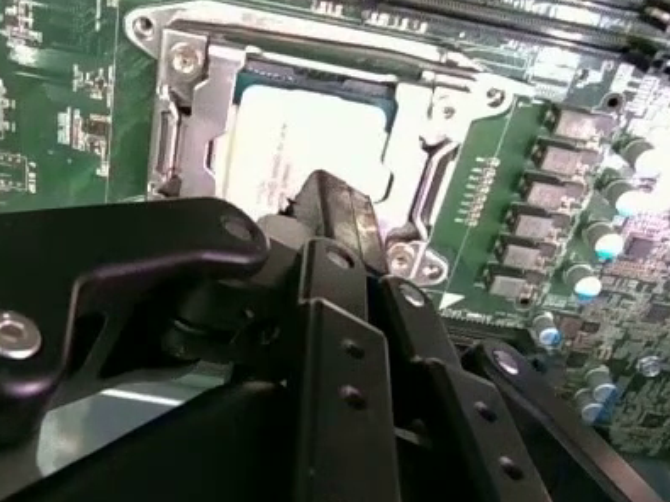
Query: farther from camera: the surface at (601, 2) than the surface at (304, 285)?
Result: yep
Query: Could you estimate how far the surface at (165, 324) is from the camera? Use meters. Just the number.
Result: 0.11
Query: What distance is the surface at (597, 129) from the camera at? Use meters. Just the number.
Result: 0.19
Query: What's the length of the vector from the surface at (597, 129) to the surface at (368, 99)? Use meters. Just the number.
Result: 0.07
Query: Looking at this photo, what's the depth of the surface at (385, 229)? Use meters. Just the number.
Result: 0.20
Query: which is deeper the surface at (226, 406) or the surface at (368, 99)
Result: surface at (368, 99)
